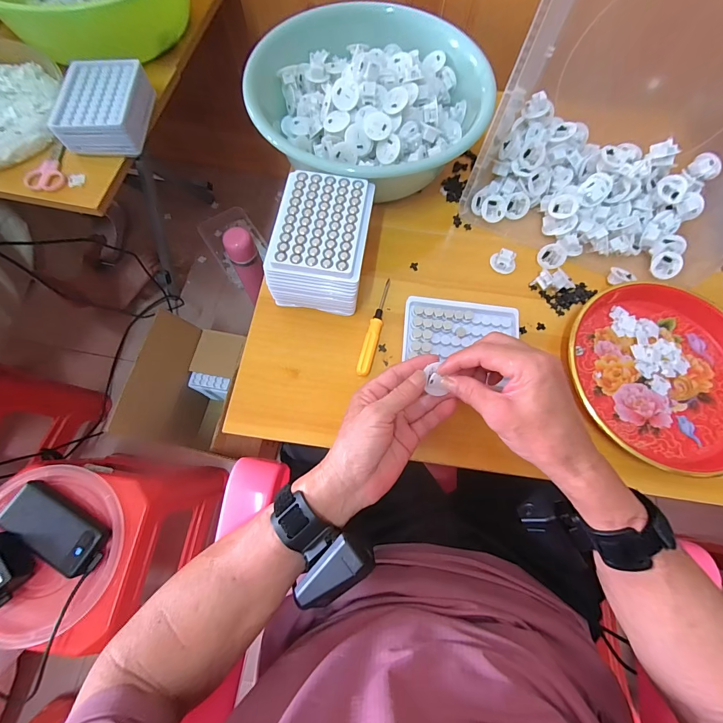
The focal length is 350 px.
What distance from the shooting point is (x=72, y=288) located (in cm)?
71.2

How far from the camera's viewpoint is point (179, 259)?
97.3cm

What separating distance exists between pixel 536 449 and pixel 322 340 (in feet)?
0.827

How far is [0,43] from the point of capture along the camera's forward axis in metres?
0.465

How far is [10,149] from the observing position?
17.28 inches

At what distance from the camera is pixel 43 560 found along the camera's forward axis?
49.1 cm

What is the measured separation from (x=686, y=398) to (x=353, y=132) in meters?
0.486

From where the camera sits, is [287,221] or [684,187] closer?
[287,221]

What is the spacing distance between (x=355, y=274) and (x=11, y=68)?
55.8 cm

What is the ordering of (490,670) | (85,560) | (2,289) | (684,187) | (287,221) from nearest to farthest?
(490,670) < (287,221) < (684,187) < (85,560) < (2,289)

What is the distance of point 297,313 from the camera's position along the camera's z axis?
0.424 m

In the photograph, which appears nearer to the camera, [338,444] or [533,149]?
[338,444]

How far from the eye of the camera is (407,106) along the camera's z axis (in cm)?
40.8

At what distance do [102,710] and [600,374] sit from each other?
52.6cm

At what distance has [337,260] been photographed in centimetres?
34.5

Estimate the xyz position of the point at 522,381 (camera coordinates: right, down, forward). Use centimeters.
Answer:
(12.4, 1.6, 26.9)

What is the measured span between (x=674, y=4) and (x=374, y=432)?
1.696ft

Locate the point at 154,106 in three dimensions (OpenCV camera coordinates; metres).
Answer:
(-0.295, -0.364, 0.497)

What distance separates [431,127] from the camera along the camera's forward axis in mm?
416

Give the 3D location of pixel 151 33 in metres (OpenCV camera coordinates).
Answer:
(-0.296, -0.462, 0.491)

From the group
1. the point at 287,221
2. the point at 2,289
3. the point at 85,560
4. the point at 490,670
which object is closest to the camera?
the point at 490,670

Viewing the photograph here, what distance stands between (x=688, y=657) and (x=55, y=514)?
0.713 meters

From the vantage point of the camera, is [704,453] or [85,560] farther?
[85,560]
